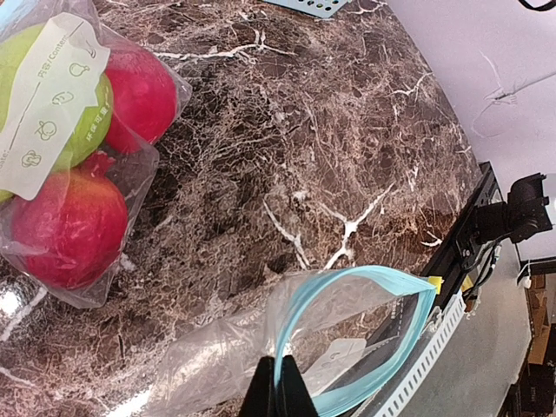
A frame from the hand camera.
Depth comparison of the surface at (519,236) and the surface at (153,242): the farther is the surface at (519,236).
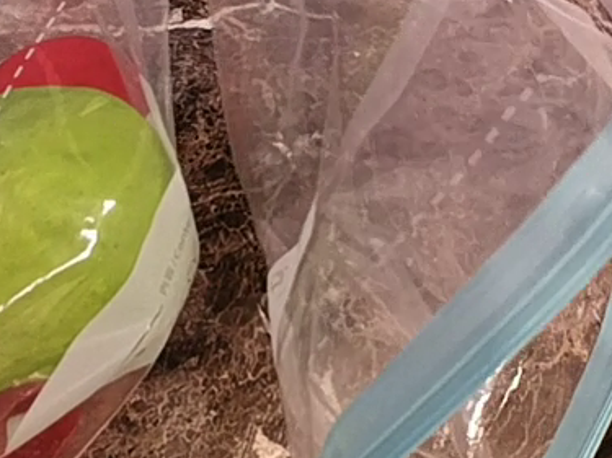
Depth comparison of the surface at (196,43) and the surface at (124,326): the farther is the surface at (196,43).
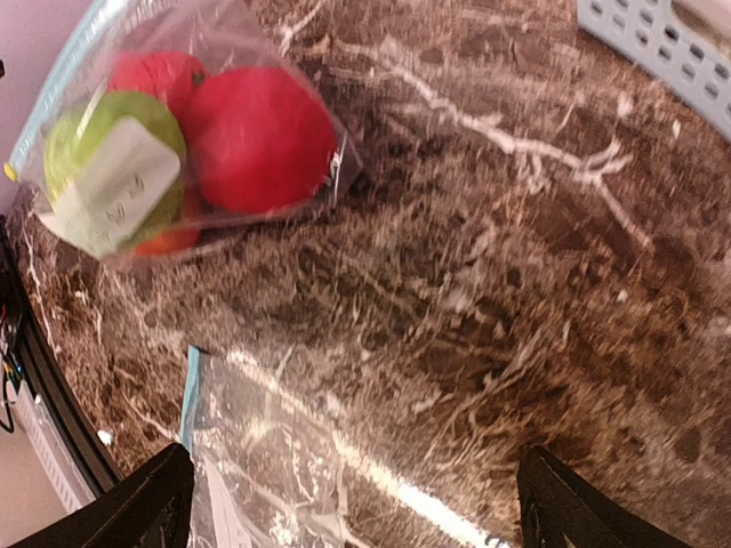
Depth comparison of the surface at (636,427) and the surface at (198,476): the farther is the surface at (198,476).
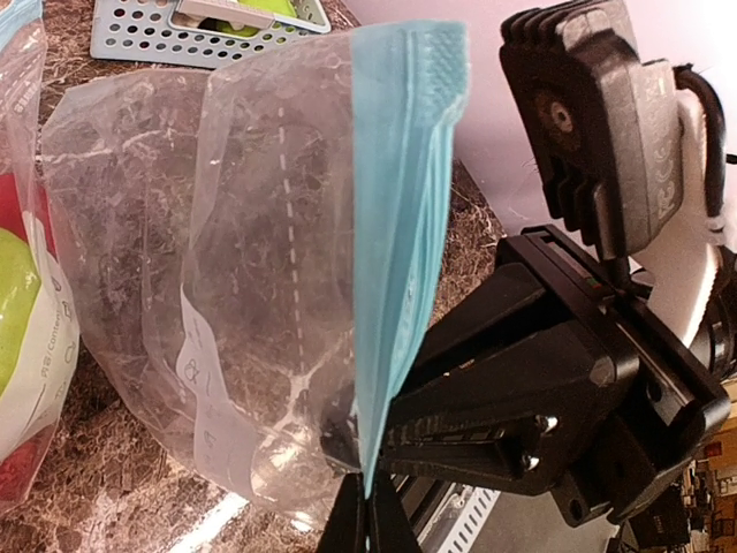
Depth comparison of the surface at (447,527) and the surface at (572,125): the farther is the surface at (447,527).
